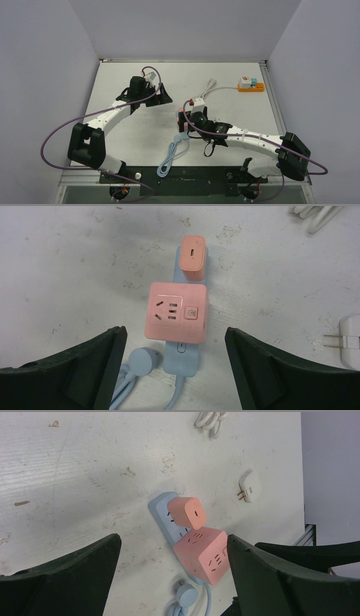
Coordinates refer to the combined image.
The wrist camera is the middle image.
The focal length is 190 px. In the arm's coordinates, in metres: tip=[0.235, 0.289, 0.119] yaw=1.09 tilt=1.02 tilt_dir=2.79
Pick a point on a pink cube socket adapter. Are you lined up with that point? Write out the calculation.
Pink cube socket adapter: pixel (176, 317)
Where the gripper would land if it went straight down: (181, 330)
Error right in the picture ≈ -0.006 m
Error up in the picture ≈ 0.013 m
Picture right, in the arm's axes = (cos(yaw), sin(yaw)) = (cos(1.09), sin(1.09)) = (0.462, 0.887)
Picture up, in the arm's axes = (-sin(yaw), cos(yaw)) = (-0.887, 0.462)
Move = error right × picture right + error up × picture up = -0.006 × (0.462, 0.887) + 0.013 × (-0.887, 0.462) = (-0.014, 0.001) m
New position = tip + move = (0.235, 0.289) + (-0.014, 0.001) = (0.221, 0.290) m
Length of the move = √((-0.014)² + 0.001²) = 0.014 m
Lined up (within 0.02 m)? 0.014 < 0.02, so yes
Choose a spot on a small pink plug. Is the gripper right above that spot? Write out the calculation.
Small pink plug: pixel (193, 258)
Where the gripper would land if it went straight down: (181, 330)
Error right in the picture ≈ 0.010 m
Error up in the picture ≈ 0.081 m
Picture right, in the arm's axes = (cos(yaw), sin(yaw)) = (cos(1.09), sin(1.09)) = (0.462, 0.887)
Picture up, in the arm's axes = (-sin(yaw), cos(yaw)) = (-0.887, 0.462)
Move = error right × picture right + error up × picture up = 0.010 × (0.462, 0.887) + 0.081 × (-0.887, 0.462) = (-0.067, 0.046) m
New position = tip + move = (0.235, 0.289) + (-0.067, 0.046) = (0.168, 0.335) m
Length of the move = √((-0.067)² + 0.046²) = 0.081 m
Lined up (within 0.02 m)? 0.081 ≥ 0.02, so no
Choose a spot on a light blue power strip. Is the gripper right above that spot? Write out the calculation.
Light blue power strip: pixel (187, 362)
Where the gripper would land if it went straight down: (181, 330)
Error right in the picture ≈ -0.003 m
Error up in the picture ≈ -0.039 m
Picture right, in the arm's axes = (cos(yaw), sin(yaw)) = (cos(1.09), sin(1.09)) = (0.462, 0.887)
Picture up, in the arm's axes = (-sin(yaw), cos(yaw)) = (-0.887, 0.462)
Move = error right × picture right + error up × picture up = -0.003 × (0.462, 0.887) + (-0.039) × (-0.887, 0.462) = (0.033, -0.021) m
New position = tip + move = (0.235, 0.289) + (0.033, -0.021) = (0.268, 0.268) m
Length of the move = √(0.033² + (-0.021)²) = 0.039 m
Lined up (within 0.02 m)? 0.039 ≥ 0.02, so no
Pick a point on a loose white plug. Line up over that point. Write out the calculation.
Loose white plug: pixel (350, 339)
Where the gripper would land if it went straight down: (181, 330)
Error right in the picture ≈ 0.186 m
Error up in the picture ≈ -0.010 m
Picture right, in the arm's axes = (cos(yaw), sin(yaw)) = (cos(1.09), sin(1.09)) = (0.462, 0.887)
Picture up, in the arm's axes = (-sin(yaw), cos(yaw)) = (-0.887, 0.462)
Move = error right × picture right + error up × picture up = 0.186 × (0.462, 0.887) + (-0.010) × (-0.887, 0.462) = (0.095, 0.160) m
New position = tip + move = (0.235, 0.289) + (0.095, 0.160) = (0.330, 0.449) m
Length of the move = √(0.095² + 0.160²) = 0.186 m
Lined up before moving (within 0.02 m)? 0.186 ≥ 0.02, so no
